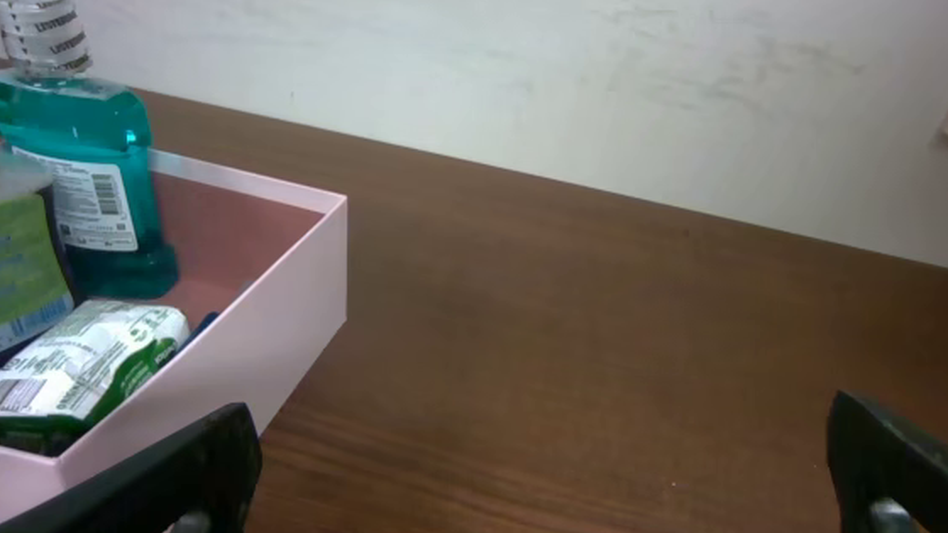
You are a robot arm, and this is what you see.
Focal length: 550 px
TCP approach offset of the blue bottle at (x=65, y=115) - 20 cm
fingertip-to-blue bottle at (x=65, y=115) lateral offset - left 24 cm
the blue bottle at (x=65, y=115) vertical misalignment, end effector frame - up 1 cm
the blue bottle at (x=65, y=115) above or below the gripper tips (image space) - above
